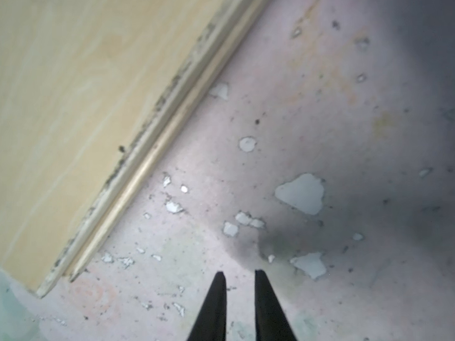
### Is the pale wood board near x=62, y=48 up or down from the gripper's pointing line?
up

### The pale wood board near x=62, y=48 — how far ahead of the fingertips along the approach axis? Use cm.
1.6 cm

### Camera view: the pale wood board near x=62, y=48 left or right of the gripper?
left

